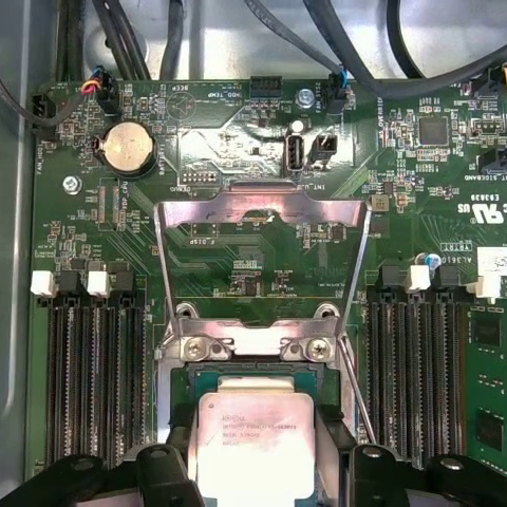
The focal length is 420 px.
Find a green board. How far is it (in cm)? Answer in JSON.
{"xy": [258, 269], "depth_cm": 16.6}
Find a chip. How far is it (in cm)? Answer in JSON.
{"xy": [434, 132], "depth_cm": 16.8}
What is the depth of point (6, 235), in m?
0.16
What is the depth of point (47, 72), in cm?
18.1
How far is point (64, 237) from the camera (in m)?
0.17
